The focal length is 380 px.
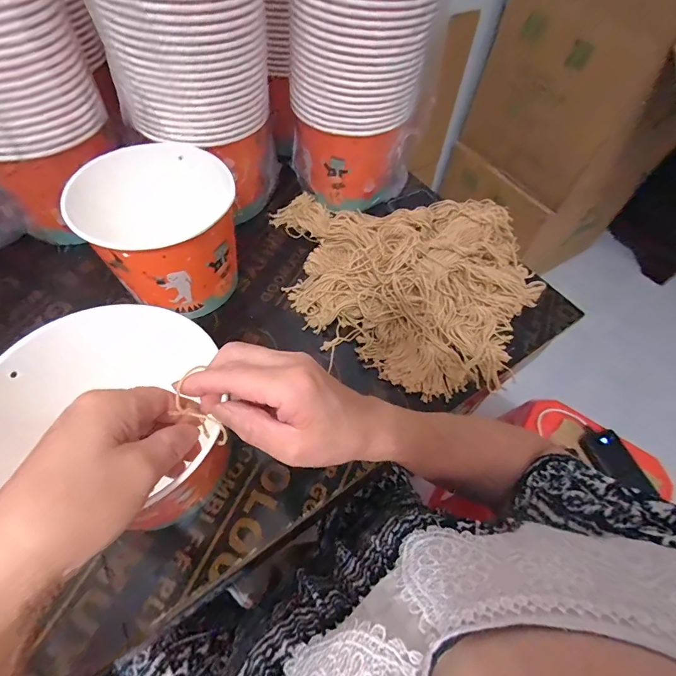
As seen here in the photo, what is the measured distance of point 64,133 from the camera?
412mm

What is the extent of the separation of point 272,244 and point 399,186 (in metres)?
0.220

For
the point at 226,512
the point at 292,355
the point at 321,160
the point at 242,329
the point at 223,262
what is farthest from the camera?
the point at 321,160

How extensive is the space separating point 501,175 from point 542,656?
1.406 meters

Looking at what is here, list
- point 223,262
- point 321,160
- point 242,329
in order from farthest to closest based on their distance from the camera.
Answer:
point 321,160, point 242,329, point 223,262

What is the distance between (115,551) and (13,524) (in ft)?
0.703

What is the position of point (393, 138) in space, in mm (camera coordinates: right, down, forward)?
(76, -270, 510)

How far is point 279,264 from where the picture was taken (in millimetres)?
523

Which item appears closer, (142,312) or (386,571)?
(386,571)

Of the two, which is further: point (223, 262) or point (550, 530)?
point (223, 262)

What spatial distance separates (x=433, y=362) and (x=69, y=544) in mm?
359

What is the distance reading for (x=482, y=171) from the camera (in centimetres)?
134.0

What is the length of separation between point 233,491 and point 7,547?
21.9 centimetres

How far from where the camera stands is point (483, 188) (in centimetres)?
138.6

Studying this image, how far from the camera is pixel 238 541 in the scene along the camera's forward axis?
33.4 centimetres

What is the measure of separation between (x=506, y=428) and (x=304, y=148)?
17.45 inches

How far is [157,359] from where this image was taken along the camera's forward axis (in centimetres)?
28.6

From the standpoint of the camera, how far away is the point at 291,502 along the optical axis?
0.356 metres

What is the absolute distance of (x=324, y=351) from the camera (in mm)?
450

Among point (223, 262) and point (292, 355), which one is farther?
point (223, 262)

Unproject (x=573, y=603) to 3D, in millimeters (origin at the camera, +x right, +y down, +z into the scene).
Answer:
(121, 136, 193)

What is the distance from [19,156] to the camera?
0.408 metres

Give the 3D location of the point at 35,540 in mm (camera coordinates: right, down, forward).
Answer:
(-124, 83, 154)
